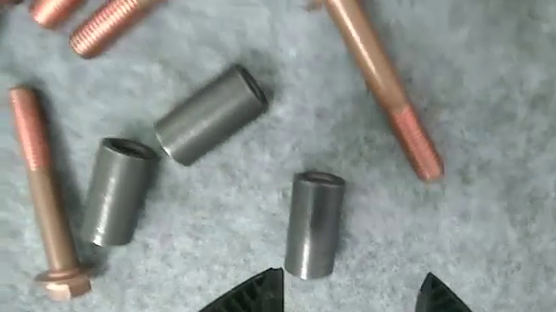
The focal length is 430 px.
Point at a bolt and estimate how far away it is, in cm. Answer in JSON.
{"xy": [64, 279], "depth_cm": 15.4}
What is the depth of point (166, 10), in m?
0.14
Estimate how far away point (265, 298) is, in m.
0.12
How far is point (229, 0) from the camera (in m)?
0.14
